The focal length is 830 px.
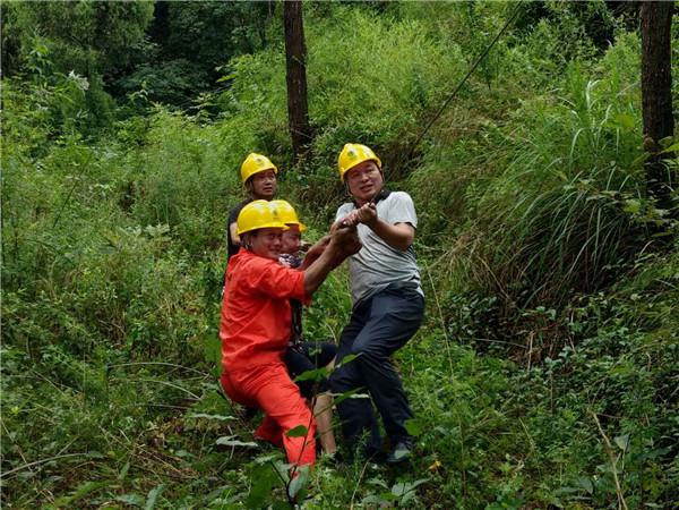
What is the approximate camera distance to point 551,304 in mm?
6055

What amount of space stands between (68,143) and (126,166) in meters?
1.67

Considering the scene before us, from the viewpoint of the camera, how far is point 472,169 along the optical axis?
7.91 meters

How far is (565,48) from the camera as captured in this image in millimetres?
10023

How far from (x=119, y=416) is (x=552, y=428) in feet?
8.77

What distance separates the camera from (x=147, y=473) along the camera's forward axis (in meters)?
4.77

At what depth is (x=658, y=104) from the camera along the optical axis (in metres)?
5.67

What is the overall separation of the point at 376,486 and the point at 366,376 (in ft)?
1.81

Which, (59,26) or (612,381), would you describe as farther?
(59,26)

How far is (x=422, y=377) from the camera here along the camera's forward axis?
4949mm

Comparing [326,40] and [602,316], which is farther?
[326,40]

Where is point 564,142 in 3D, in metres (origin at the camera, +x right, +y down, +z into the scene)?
(1.82, -0.91, 6.70)

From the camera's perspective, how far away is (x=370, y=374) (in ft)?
14.1

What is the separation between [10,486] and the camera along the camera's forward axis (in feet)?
14.9

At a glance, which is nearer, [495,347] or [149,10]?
[495,347]

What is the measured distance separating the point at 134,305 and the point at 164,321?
0.36m

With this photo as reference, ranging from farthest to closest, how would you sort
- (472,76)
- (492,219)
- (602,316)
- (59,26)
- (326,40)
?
1. (59,26)
2. (326,40)
3. (472,76)
4. (492,219)
5. (602,316)

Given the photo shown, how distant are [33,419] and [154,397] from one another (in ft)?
2.55

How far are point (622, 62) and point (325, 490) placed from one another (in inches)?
233

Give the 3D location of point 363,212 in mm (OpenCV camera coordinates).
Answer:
(120, -210, 4090)

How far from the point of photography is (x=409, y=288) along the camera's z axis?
4559mm

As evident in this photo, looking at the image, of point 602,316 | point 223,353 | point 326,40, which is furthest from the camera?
point 326,40

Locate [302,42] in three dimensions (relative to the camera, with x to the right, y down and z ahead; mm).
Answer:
(-510, -2943, 11469)
